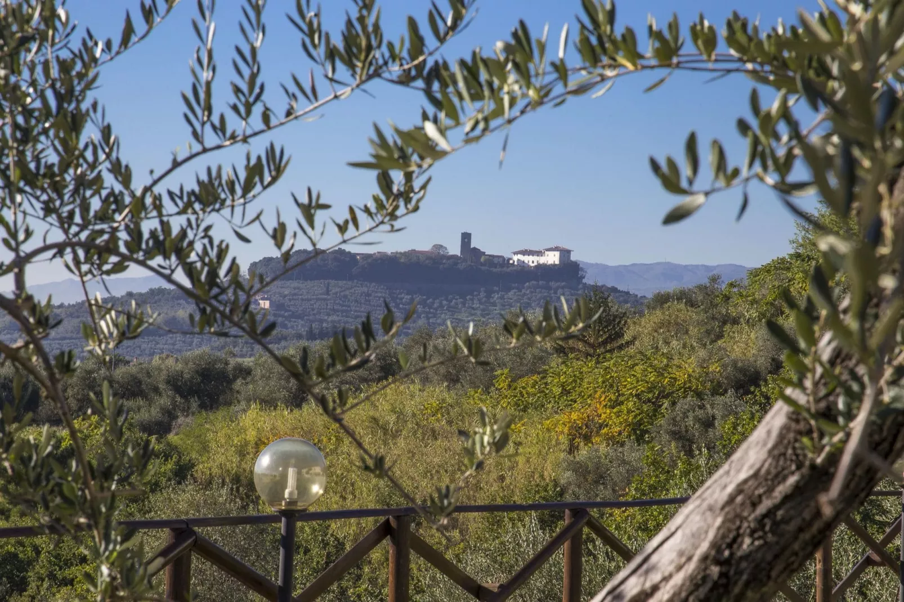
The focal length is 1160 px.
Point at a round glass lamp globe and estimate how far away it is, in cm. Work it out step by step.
Position in the image: (290, 474)
Endpoints: (261, 498), (318, 449)
Size in the image = sqrt((318 - 261)^2 + (498 - 449)^2) = 75 px
True size ≈ 26.3 cm
Depth = focal length * true size / size in the image = 1160 * 26.3 / 75 = 406.8 cm
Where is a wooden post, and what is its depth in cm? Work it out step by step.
Position in the image: (179, 574)
Endpoints: (177, 529), (180, 601)
Size in the image = sqrt((180 - 177)^2 + (601 - 529)^2) = 72 px
True size ≈ 25.3 cm
Depth = focal length * true size / size in the image = 1160 * 25.3 / 72 = 407.6 cm
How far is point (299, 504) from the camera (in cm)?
405.9
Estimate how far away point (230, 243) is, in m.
3.918
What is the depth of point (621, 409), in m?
5.478
